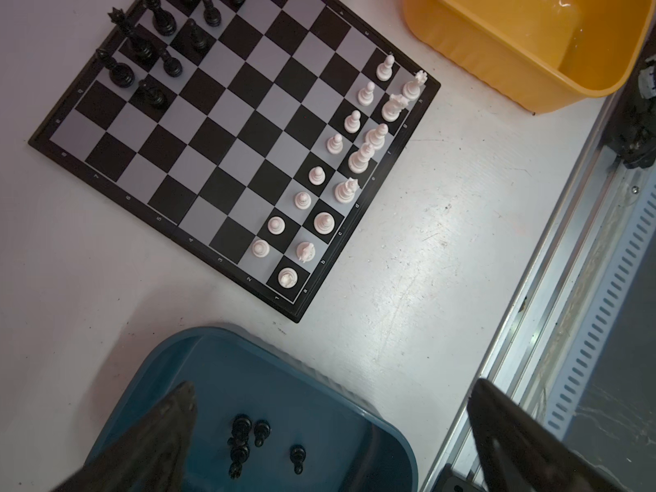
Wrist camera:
Q: If you stood beside the camera facing the same way as the lens, which side is the black pawn near column 121, row 76 on, right or left?
A: left
Q: If you scanned the image starting at its left edge, which would you reach last, the black pawn near column 121, row 76 or the white pawn near column 384, row 69?
A: the white pawn
Q: Compared with panning left, does panning the camera right carry less or more chance of the oblong yellow plastic tray near column 554, row 52 blocking the middle of the view?
A: more
Q: Which side edge of the image, right or left, would the board near column 206, row 162 reach first if pushed sideways along the shortest route out?
A: left
